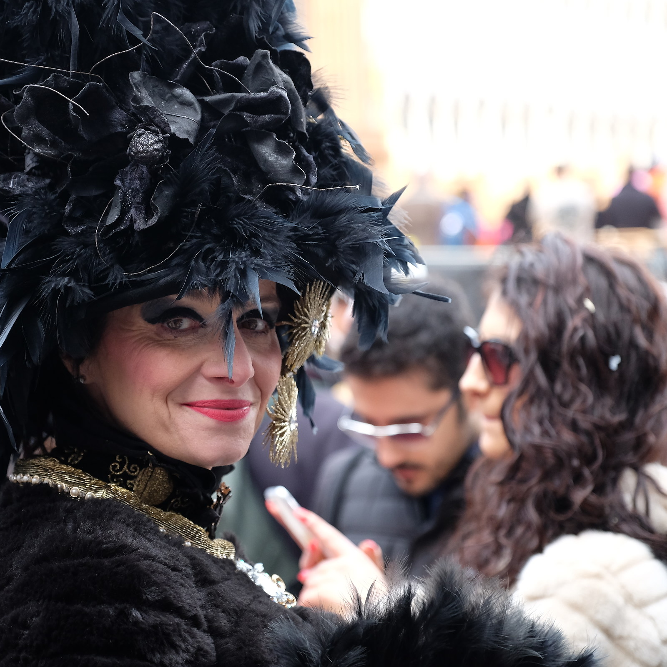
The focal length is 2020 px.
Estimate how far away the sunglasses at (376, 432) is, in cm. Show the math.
Opposite edges: (339, 418), (455, 405)
Actual size ≈ 15.9 cm
Size in the image = √((455 − 339)² + (418 − 405)²) = 117 px
Distance from the camera = focal length × actual size ÷ size in the image = 2020 × 15.9 ÷ 117 = 274.5 cm
